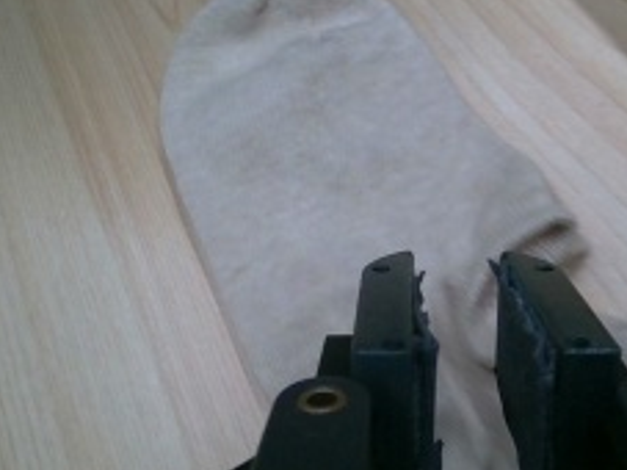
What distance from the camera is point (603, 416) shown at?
0.063 m

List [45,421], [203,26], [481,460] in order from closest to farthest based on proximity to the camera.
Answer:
[481,460]
[45,421]
[203,26]

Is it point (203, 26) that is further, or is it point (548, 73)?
point (203, 26)

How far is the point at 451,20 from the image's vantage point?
0.181 meters

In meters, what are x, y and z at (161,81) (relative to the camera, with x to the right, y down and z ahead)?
(-0.045, -0.047, 0.195)

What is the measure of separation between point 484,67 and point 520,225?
5.3cm

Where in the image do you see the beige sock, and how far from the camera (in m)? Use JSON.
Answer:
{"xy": [354, 164], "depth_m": 0.168}

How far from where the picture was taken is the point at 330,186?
0.167m

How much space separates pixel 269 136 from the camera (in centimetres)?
17.8

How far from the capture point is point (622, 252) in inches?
5.55

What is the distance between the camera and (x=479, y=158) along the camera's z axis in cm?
16.0

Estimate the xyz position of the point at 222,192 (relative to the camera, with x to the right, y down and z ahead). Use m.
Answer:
(-0.024, -0.012, 0.173)

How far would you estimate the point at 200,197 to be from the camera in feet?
0.572

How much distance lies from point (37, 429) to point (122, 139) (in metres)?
0.083

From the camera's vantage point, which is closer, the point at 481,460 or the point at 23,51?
the point at 481,460

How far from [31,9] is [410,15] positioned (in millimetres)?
128

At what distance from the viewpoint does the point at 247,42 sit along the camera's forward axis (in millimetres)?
195

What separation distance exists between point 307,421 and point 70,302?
0.126m
